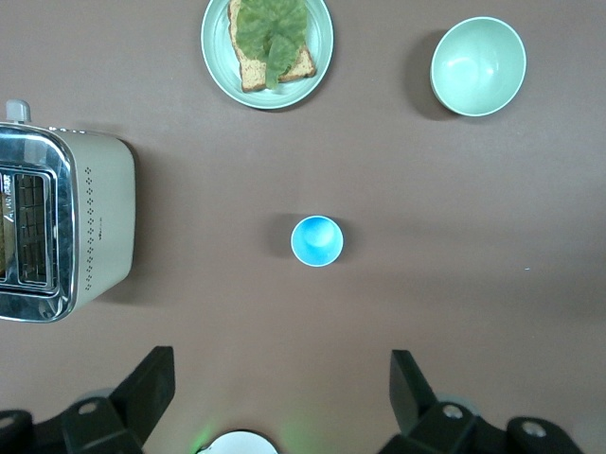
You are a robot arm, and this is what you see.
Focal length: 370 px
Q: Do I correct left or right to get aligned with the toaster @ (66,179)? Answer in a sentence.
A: The toaster @ (66,179) lies to the gripper's left.
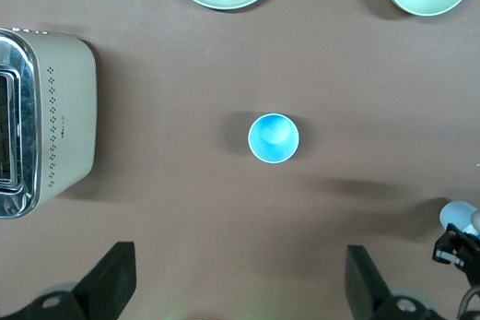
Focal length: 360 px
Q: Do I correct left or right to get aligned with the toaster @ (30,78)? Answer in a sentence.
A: The toaster @ (30,78) lies to the gripper's left.
